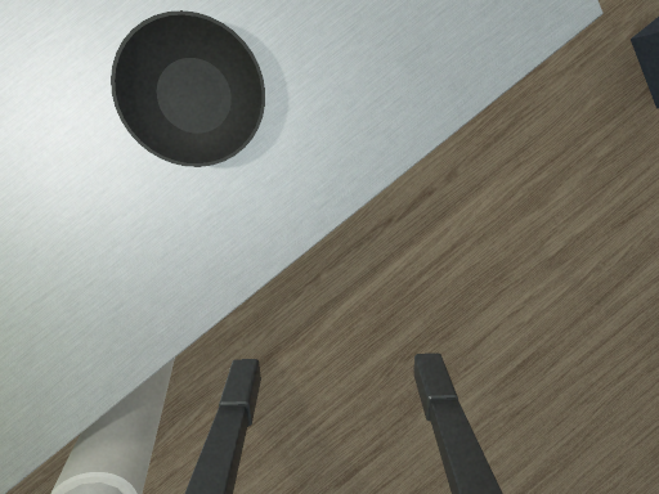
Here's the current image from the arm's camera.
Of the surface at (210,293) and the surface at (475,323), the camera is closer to the surface at (210,293).
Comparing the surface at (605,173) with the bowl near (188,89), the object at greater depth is the surface at (605,173).
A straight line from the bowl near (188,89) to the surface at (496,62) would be 313 millimeters long.
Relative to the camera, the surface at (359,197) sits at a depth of 446 millimeters.
